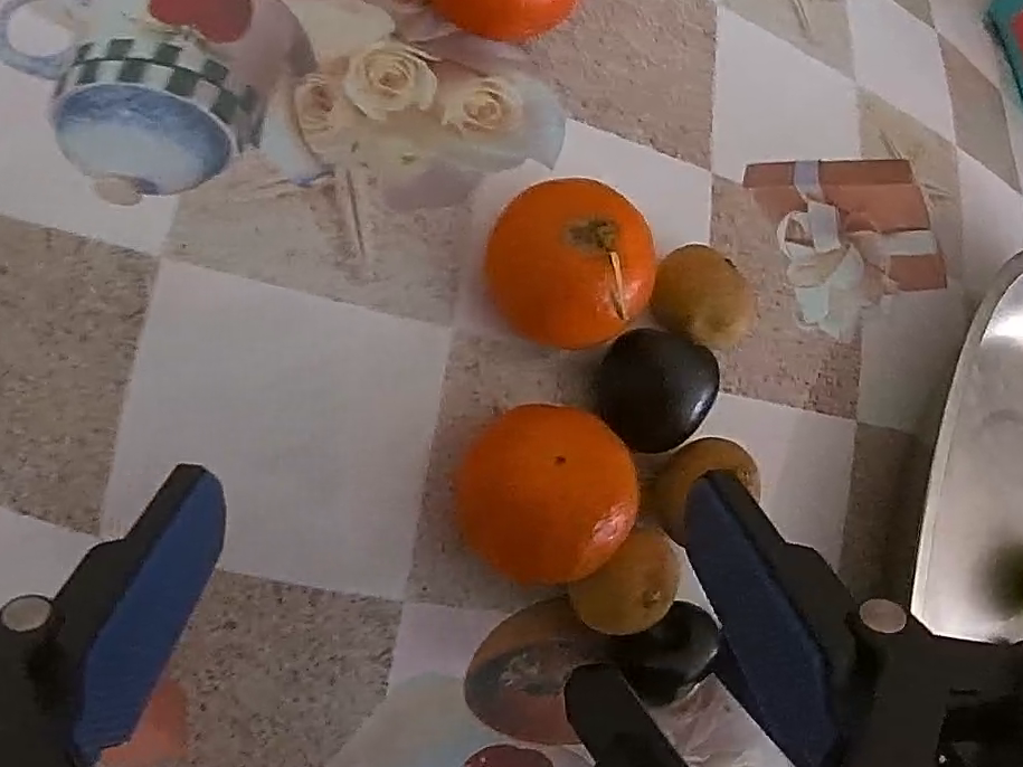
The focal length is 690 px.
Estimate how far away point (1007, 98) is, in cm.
25.7
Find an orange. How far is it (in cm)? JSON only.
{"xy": [547, 483], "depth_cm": 12.1}
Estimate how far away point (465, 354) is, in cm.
15.1
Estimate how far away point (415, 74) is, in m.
0.16
